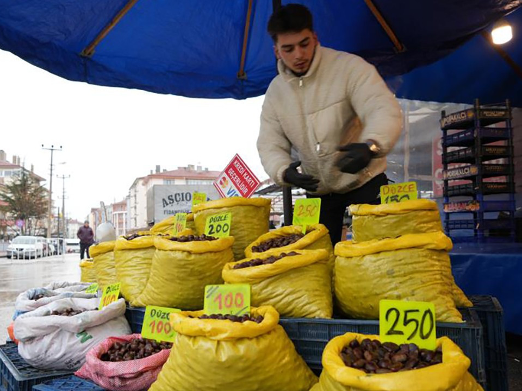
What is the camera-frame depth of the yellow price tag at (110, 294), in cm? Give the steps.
Edge pixels: (119, 283), (99, 309)
Physical span across the view ≈ 19.8 cm
Span in the image = √((119 − 99)² + (309 − 283)²) = 33 px
Focal length ≈ 460 px
Distance = focal length × physical span / span in the image = 460 × 19.8 / 33 = 276.0 cm
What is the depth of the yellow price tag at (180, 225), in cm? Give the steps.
Edge pixels: (179, 212), (178, 234)
Physical span across the view ≈ 14.2 cm
Span in the image = √((179 − 178)² + (234 − 212)²) = 22 px
Distance = focal length × physical span / span in the image = 460 × 14.2 / 22 = 296.9 cm
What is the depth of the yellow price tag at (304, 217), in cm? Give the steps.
Edge pixels: (304, 198), (304, 233)
Physical span across the view ≈ 20.0 cm
Span in the image = 233 − 198 = 35 px
Distance = focal length × physical span / span in the image = 460 × 20.0 / 35 = 262.9 cm
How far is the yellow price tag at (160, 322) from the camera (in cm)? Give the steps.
Edge pixels: (141, 328), (175, 335)
Physical span across the view ≈ 17.4 cm
Span in the image = √((175 − 141)² + (335 − 328)²) = 35 px
Distance = focal length × physical span / span in the image = 460 × 17.4 / 35 = 228.7 cm
